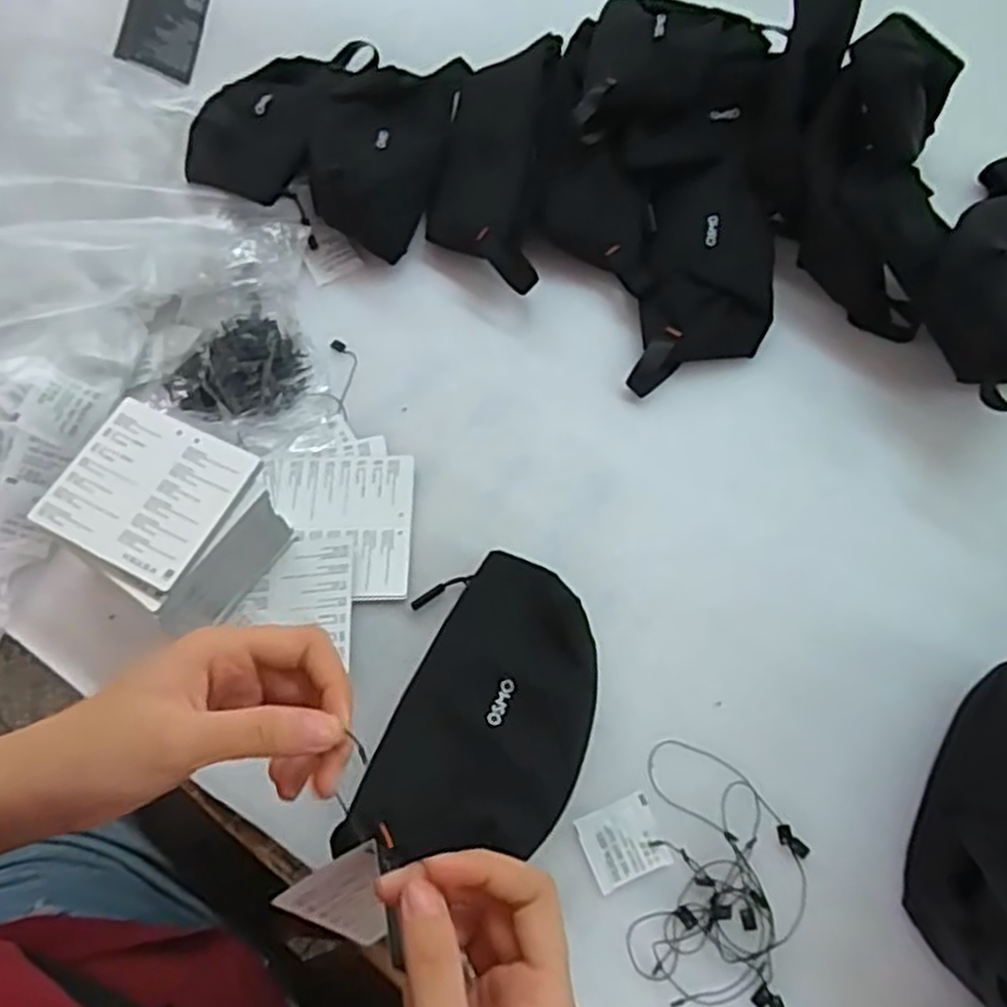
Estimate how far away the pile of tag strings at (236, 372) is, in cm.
53.6
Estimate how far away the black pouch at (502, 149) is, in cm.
61.1
